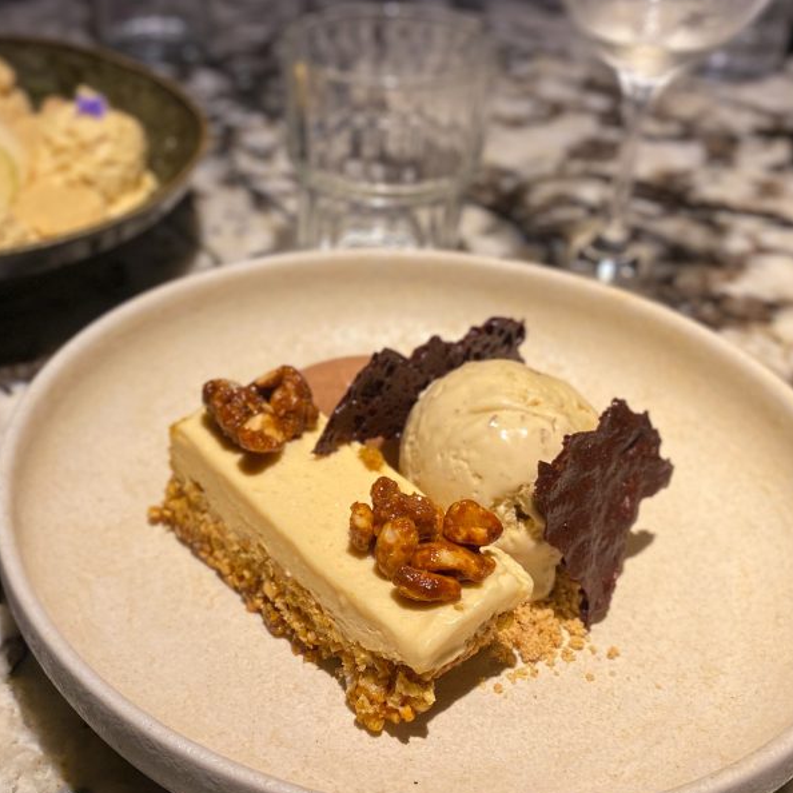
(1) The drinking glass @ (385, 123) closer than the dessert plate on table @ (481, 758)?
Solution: no
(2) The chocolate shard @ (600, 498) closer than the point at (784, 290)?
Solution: yes
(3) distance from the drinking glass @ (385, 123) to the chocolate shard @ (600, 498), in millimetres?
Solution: roughly 208 millimetres
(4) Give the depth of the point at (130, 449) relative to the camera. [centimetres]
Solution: roughly 44.2 centimetres
